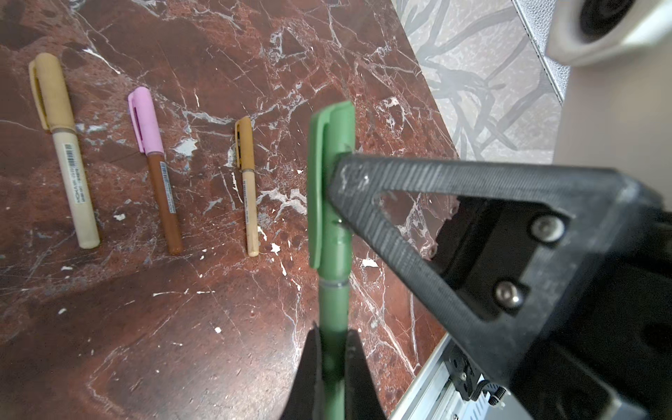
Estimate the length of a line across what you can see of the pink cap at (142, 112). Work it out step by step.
Physical size ~ 5.5 cm
Endpoints: (137, 88), (151, 151)
Size in the image = sqrt((151 - 137)**2 + (151 - 88)**2) = 65 px
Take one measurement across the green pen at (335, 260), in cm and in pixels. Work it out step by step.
Physical size ~ 1.5 cm
Endpoints: (309, 260), (352, 261)
Size in the image = sqrt((352 - 309)**2 + (261 - 260)**2) = 43 px
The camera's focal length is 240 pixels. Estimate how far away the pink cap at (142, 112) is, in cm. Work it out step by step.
Depth = focal length * physical size / size in the image = 240 * 5.5 / 65 = 20.3 cm
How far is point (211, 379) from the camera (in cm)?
18.8
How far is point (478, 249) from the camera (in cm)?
9.5
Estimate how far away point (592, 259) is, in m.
0.064
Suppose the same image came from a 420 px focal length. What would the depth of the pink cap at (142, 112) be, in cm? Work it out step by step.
Depth = focal length * physical size / size in the image = 420 * 5.5 / 65 = 35.5 cm
